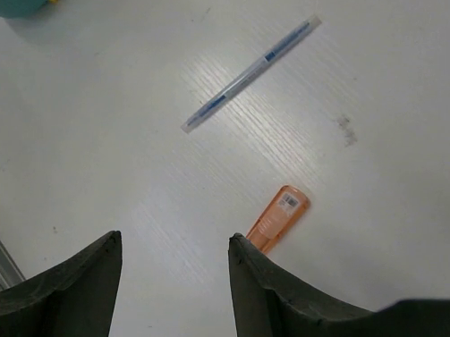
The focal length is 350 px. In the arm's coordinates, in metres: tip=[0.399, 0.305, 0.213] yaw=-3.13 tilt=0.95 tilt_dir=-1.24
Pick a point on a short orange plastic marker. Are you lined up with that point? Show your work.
Short orange plastic marker: pixel (290, 204)
Spot straight below the gripper: (263, 219)
Offset right in the image ~ 0.023 m
Offset up in the image ~ 0.014 m
Image right, in the arm's axes = (cos(yaw), sin(yaw)) = (cos(-3.13), sin(-3.13)) = (-1.000, -0.012)
Image up, in the arm's axes = (-sin(yaw), cos(yaw)) = (0.012, -1.000)
Move = offset right * image right + offset up * image up = 0.023 * (-1.000, -0.012) + 0.014 * (0.012, -1.000) = (-0.023, -0.014) m
Target = tip + move = (0.399, 0.305) + (-0.023, -0.014) = (0.376, 0.291) m
Length of the move = sqrt((-0.023)**2 + (-0.014)**2) = 0.027 m
Lined up (within 0.02 m)? 0.027 >= 0.02, so no
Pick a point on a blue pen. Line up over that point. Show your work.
Blue pen: pixel (301, 31)
Spot straight below the gripper: (263, 219)
Offset right in the image ~ 0.034 m
Offset up in the image ~ 0.165 m
Image right, in the arm's axes = (cos(yaw), sin(yaw)) = (cos(-3.13), sin(-3.13)) = (-1.000, -0.012)
Image up, in the arm's axes = (-sin(yaw), cos(yaw)) = (0.012, -1.000)
Move = offset right * image right + offset up * image up = 0.034 * (-1.000, -0.012) + 0.165 * (0.012, -1.000) = (-0.032, -0.165) m
Target = tip + move = (0.399, 0.305) + (-0.032, -0.165) = (0.367, 0.140) m
Length of the move = sqrt((-0.032)**2 + (-0.165)**2) = 0.168 m
Lined up before moving (within 0.02 m)? 0.168 >= 0.02, so no
